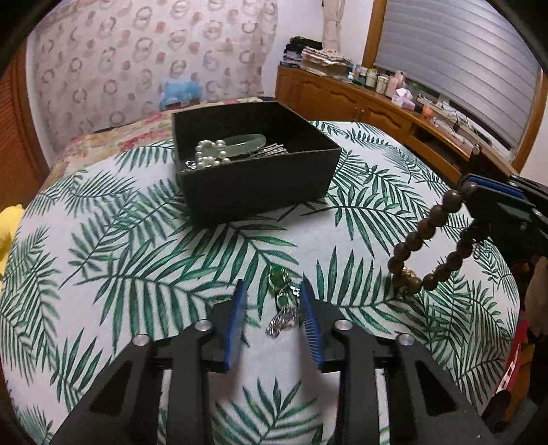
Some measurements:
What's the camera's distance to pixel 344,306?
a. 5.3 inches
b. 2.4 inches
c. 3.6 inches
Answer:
a.
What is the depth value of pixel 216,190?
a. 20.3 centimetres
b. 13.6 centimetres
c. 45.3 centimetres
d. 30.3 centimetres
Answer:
b.
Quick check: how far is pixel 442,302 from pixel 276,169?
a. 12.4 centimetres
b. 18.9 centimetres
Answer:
b.
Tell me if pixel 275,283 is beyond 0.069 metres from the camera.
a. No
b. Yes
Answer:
b.
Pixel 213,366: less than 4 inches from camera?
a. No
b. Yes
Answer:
b.
